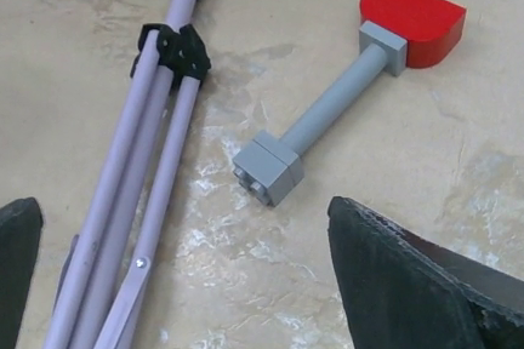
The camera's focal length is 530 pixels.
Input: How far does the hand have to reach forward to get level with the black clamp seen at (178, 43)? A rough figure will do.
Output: About 9 in
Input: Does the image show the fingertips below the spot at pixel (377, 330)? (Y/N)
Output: N
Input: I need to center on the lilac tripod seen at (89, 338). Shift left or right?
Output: Left
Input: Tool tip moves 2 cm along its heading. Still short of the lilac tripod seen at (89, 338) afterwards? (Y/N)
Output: Y
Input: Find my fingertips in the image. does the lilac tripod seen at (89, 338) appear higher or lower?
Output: Lower
